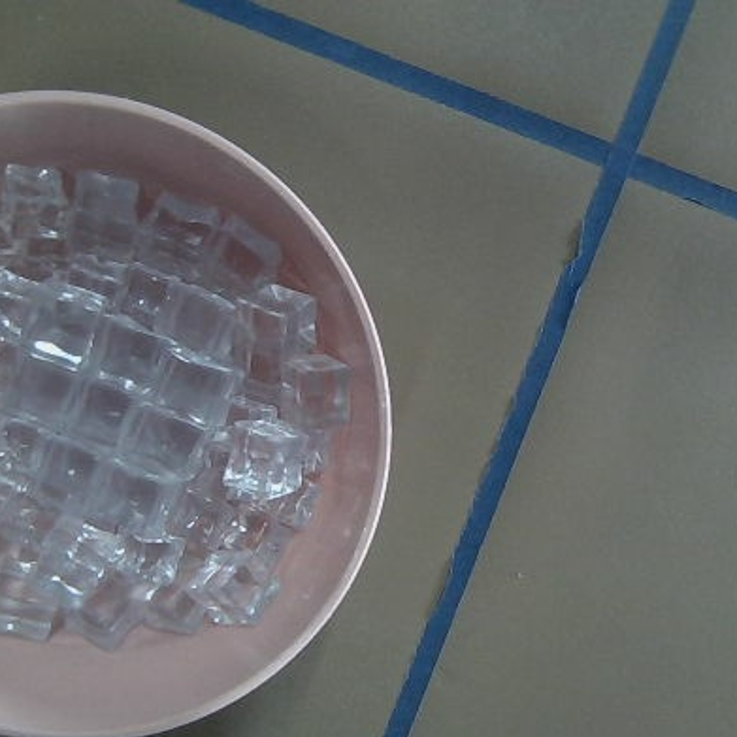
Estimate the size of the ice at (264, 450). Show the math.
Physical span: about 2.9 cm
Opposite edges: (260, 499), (268, 420)
Span in the image = sqrt((268 - 260)^2 + (499 - 420)^2) = 79 px
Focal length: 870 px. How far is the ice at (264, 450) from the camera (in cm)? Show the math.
Depth = focal length * physical span / span in the image = 870 * 2.9 / 79 = 31.9 cm
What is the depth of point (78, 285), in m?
0.312
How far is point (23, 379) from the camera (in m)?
0.312
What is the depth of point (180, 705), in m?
0.284
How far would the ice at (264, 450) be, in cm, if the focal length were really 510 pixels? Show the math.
Depth = focal length * physical span / span in the image = 510 * 2.9 / 79 = 18.7 cm
